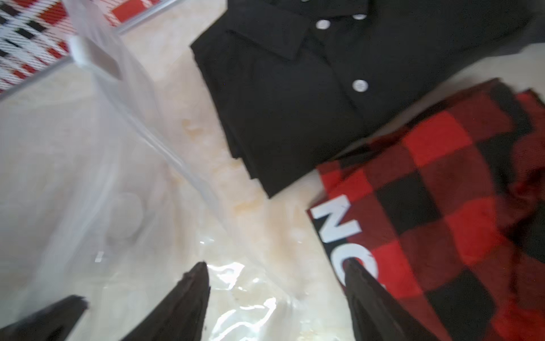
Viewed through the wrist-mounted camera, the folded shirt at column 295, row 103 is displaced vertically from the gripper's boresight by 55 millimetres up.
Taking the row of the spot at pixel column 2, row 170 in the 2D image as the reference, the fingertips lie below it.
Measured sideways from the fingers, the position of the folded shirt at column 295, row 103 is 21 millimetres right.
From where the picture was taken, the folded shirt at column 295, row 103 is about 200 millimetres away.
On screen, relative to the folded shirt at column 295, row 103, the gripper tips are lower.
